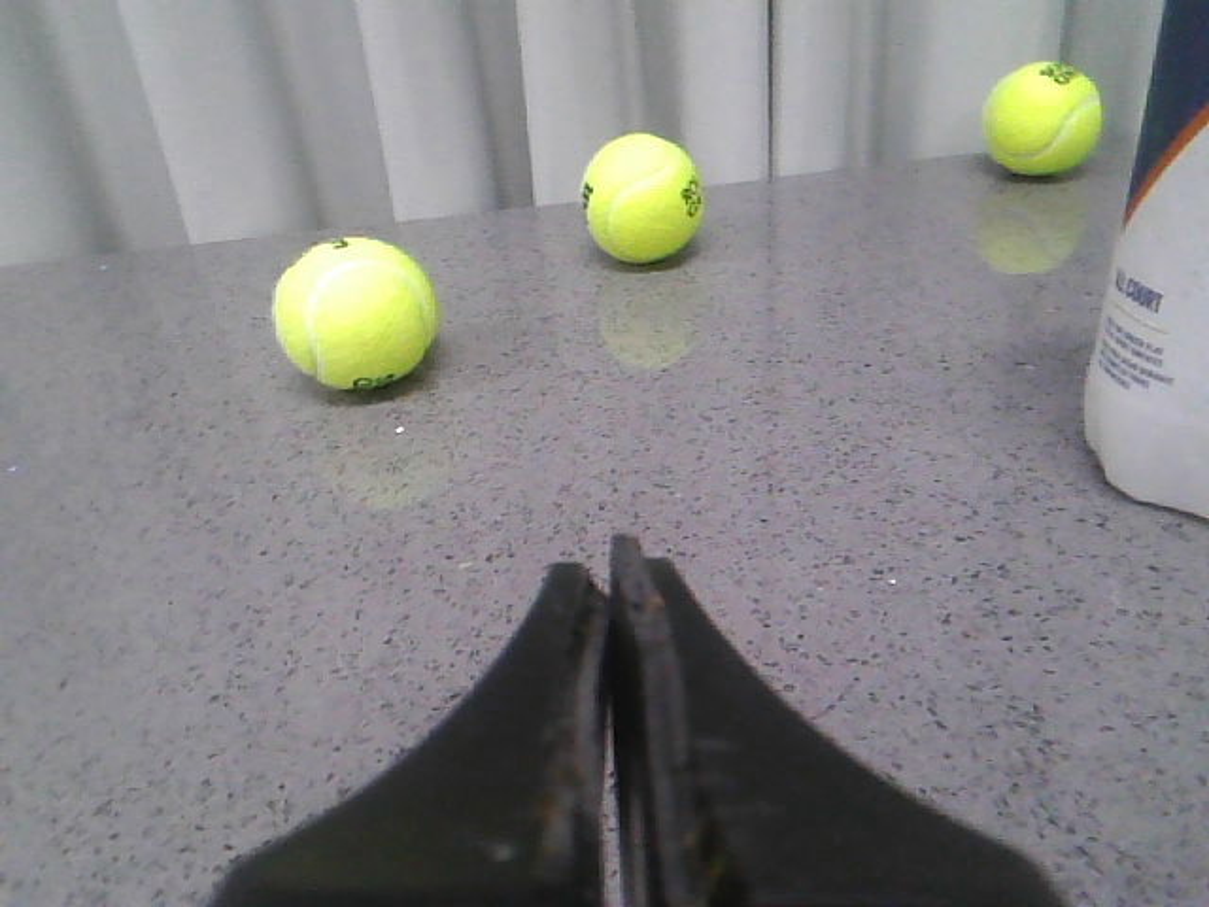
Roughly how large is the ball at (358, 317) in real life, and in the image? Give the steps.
Real span ~ 6.8 cm
Edge pixels: (299, 257), (411, 370)
Span in pixels = sqrt((411 - 299)**2 + (370 - 257)**2) = 159 px
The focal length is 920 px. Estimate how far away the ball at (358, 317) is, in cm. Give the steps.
Depth = focal length * real span / span in pixels = 920 * 6.8 / 159 = 39.3 cm
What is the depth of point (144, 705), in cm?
27.0
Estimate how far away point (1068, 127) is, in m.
0.56
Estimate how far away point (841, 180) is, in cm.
62.8
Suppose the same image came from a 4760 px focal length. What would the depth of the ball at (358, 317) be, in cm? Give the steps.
Depth = focal length * real span / span in pixels = 4760 * 6.8 / 159 = 203.6 cm
